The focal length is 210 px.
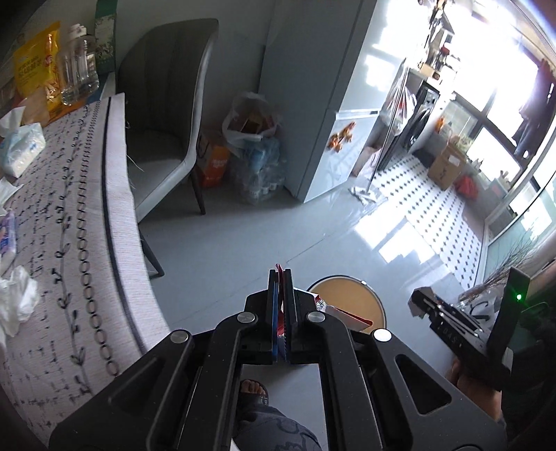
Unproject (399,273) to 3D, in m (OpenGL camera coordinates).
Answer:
(0.690, -0.288, -1.050)

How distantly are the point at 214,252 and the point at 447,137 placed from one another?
273.0cm

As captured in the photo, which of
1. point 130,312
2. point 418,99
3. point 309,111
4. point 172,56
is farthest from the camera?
point 418,99

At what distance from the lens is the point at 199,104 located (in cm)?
53.4

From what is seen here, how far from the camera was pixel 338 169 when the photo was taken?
3.788 ft

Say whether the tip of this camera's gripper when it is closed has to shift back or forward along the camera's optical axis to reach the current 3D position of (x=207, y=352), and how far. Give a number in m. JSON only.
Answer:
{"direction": "back", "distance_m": 0.073}

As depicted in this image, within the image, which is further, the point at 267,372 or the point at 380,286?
the point at 380,286

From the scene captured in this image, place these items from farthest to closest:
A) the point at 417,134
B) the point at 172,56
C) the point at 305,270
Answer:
the point at 417,134 > the point at 305,270 > the point at 172,56

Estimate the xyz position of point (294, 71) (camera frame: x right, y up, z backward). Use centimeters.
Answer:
(7.6, 67.8, -78.2)

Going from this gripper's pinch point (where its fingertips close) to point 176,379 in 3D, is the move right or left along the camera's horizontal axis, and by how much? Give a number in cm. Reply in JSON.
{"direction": "left", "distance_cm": 3.1}

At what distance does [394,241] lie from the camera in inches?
46.66

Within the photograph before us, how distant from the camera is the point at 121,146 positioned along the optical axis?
0.720ft

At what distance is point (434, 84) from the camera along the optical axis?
1020mm

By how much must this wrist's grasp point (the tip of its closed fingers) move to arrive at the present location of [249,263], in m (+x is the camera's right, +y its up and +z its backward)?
(-0.122, -0.147, -0.798)

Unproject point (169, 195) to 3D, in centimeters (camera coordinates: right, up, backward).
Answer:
(-58.4, 14.7, -105.1)

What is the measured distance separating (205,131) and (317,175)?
63.5cm

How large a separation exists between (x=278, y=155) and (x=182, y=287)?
755 millimetres

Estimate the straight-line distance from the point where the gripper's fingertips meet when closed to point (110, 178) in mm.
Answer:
204

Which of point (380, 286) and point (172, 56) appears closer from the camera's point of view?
point (172, 56)

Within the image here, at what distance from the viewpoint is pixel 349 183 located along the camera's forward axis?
141.5cm

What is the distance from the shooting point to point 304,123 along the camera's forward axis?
2.954 feet

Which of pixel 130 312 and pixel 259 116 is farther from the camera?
pixel 259 116

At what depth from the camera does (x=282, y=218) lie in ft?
3.673

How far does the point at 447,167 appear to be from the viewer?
1.653 m

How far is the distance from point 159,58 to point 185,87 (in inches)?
9.70

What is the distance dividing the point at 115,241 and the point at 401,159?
7.259 feet

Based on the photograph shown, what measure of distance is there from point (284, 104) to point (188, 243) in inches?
31.62
